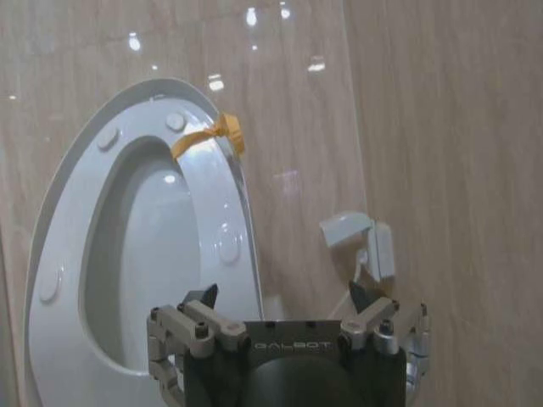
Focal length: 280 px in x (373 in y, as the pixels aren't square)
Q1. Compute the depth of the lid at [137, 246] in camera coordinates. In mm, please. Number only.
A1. 511

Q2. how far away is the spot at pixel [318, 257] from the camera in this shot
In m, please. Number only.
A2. 0.747

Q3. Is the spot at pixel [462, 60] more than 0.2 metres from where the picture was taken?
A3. Yes.

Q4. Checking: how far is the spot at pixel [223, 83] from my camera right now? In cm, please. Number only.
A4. 79.1

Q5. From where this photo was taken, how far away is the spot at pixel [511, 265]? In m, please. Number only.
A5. 0.336

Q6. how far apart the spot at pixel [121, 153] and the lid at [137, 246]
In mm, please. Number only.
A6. 131

